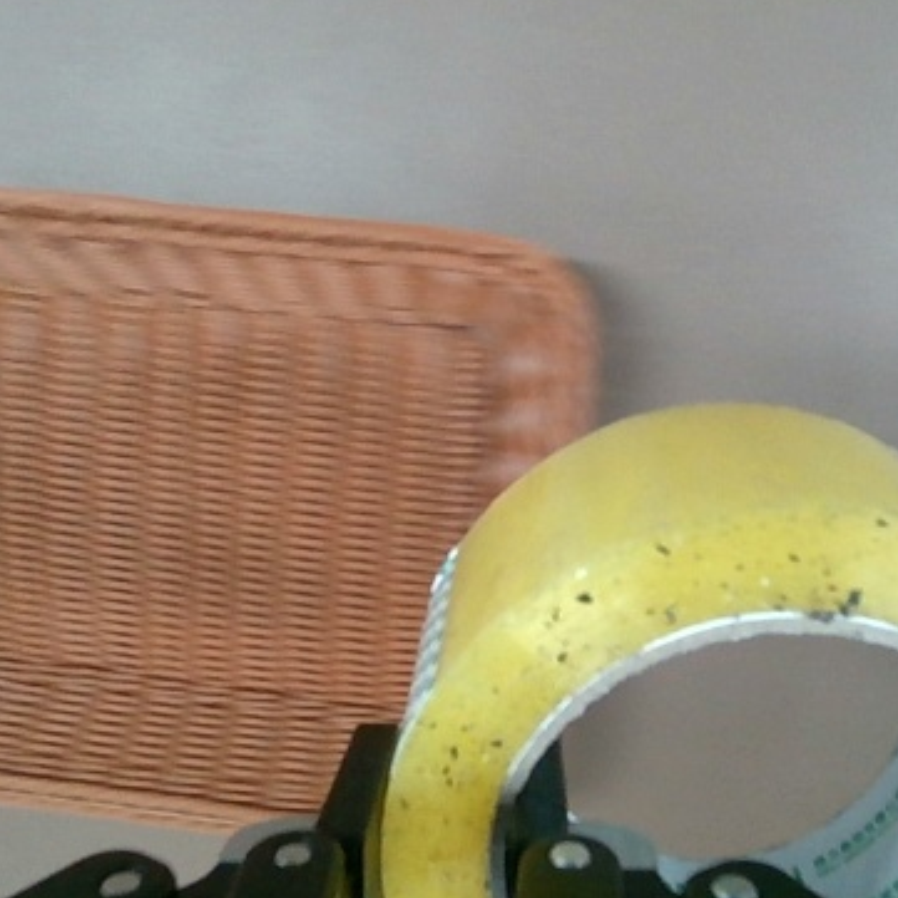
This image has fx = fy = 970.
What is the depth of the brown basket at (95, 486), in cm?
38.7
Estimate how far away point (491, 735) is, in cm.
12.5
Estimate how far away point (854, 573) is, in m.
0.116
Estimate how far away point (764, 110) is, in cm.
38.6
